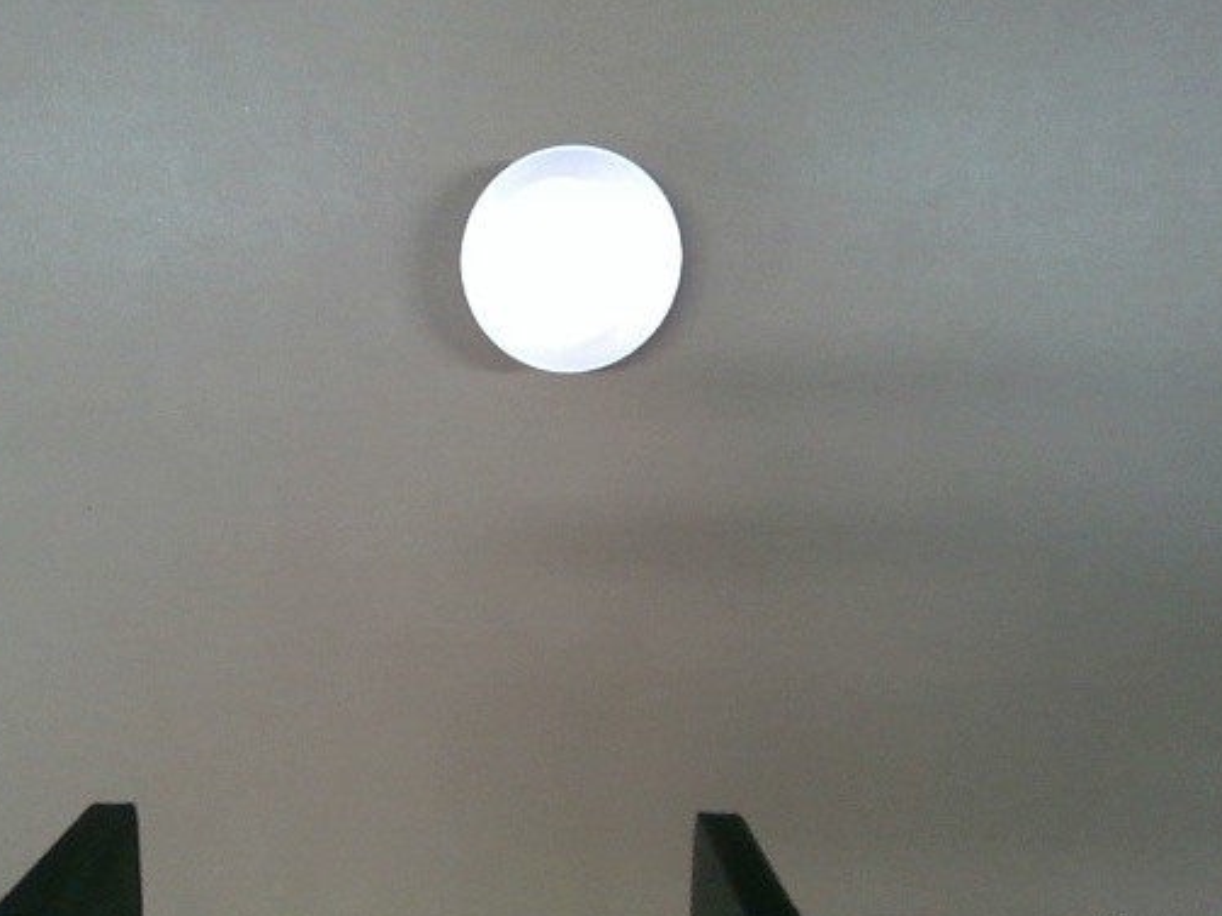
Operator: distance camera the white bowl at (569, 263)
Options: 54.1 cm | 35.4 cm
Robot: 54.1 cm
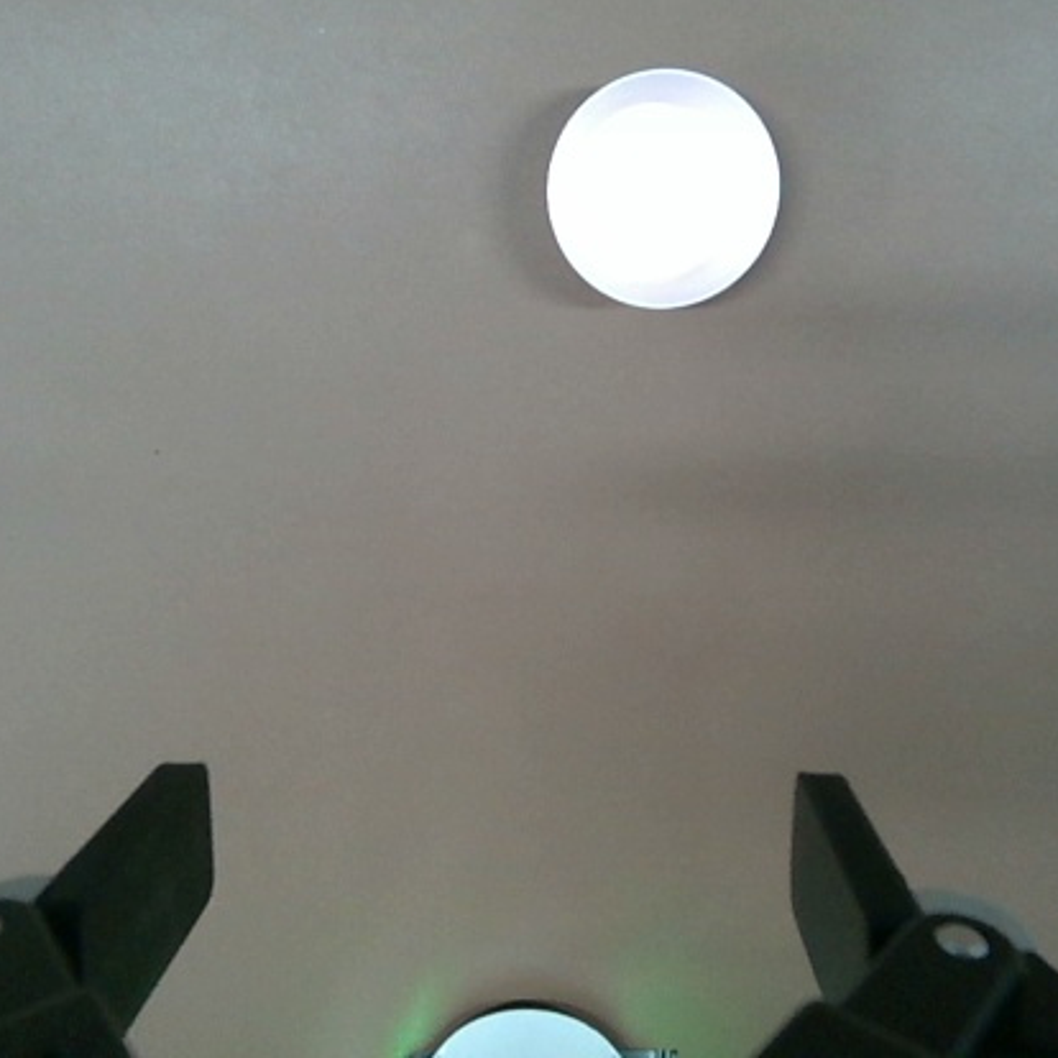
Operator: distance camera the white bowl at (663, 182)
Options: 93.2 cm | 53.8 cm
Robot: 53.8 cm
